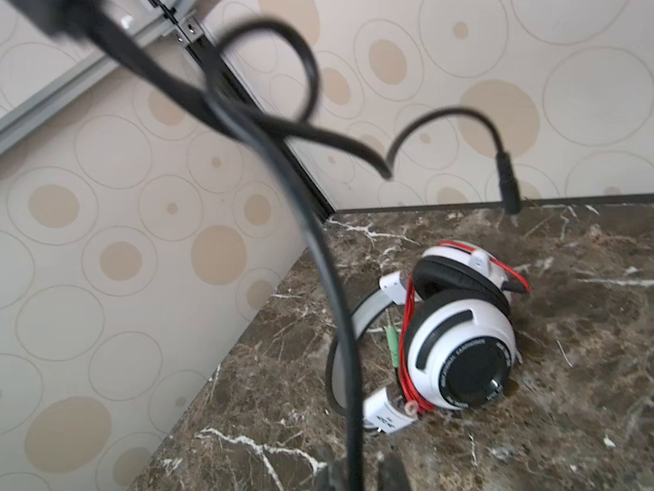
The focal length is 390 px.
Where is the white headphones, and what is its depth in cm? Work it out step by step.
Pixel: (456, 330)
Opposite edges: (434, 246), (453, 409)
Size in pixels = sqrt((453 - 434)**2 + (409 - 246)**2) = 164 px
Physical size ~ 14.0 cm
Distance = focal length * physical size / size in pixels = 390 * 14.0 / 164 = 33.3 cm
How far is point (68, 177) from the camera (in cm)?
57.3
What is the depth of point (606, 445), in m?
0.29
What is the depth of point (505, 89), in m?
0.45
